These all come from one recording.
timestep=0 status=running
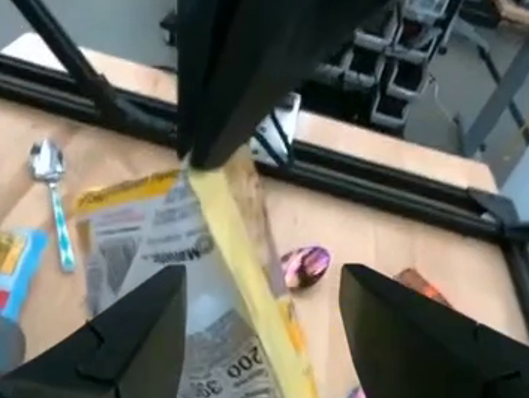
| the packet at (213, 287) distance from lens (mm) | 148 |
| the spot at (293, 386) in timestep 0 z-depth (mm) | 144 |
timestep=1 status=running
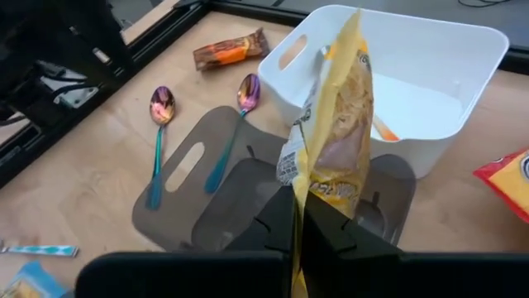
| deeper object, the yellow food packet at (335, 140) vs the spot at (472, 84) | spot at (472, 84) |
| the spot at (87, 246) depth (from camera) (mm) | 313 |
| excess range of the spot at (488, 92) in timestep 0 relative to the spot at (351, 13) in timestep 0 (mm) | 3159 |
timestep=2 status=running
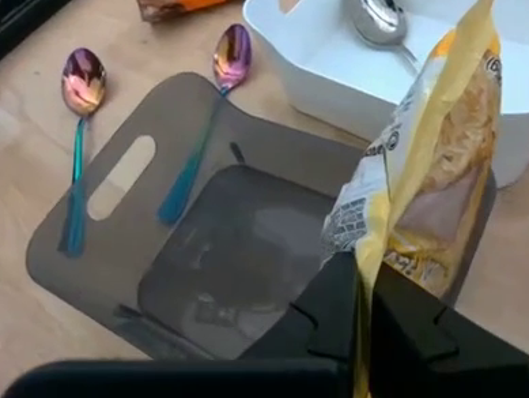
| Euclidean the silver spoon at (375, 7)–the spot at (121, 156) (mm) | 229 |
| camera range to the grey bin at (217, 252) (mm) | 287 |
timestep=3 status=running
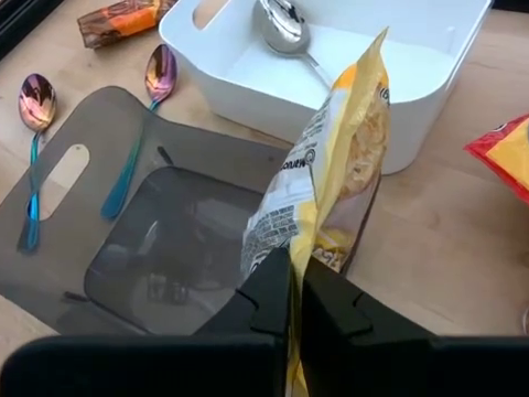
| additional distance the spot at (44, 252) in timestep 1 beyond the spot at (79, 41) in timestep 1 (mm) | 118 |
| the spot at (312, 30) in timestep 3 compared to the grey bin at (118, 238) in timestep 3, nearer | grey bin at (118, 238) in timestep 3 |
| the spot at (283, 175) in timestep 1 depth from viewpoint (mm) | 104 |
